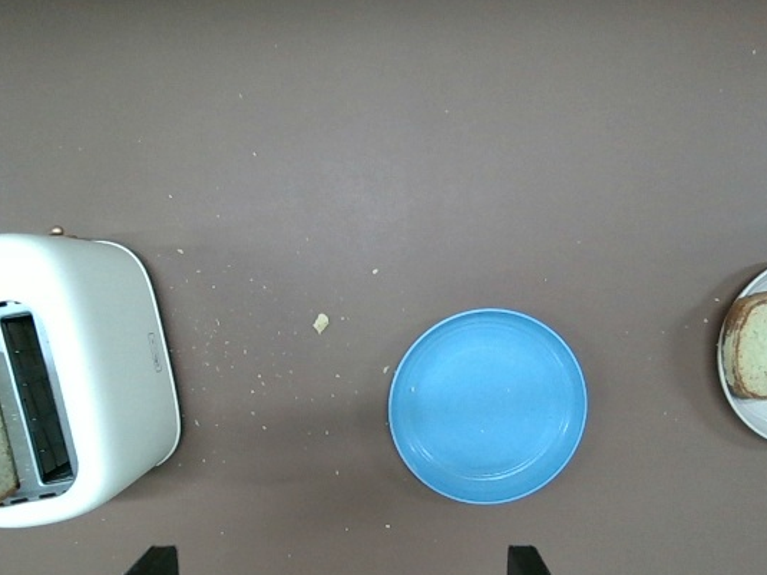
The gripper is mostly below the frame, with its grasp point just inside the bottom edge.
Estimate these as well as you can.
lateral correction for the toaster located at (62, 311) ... Left by 22.1cm
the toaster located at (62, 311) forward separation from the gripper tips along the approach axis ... 24.3cm
